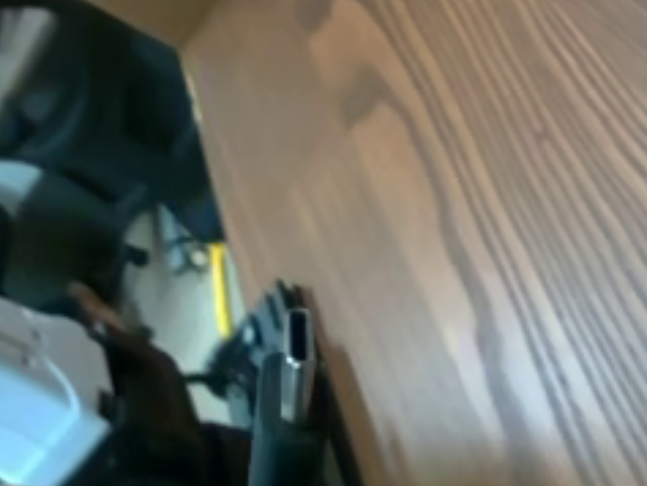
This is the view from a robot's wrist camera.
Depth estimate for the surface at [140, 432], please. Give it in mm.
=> The camera is 376 mm from the surface at [140, 432].
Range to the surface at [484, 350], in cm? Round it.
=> About 43 cm from the camera.
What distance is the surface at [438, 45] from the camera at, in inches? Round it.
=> It's about 21 in away.
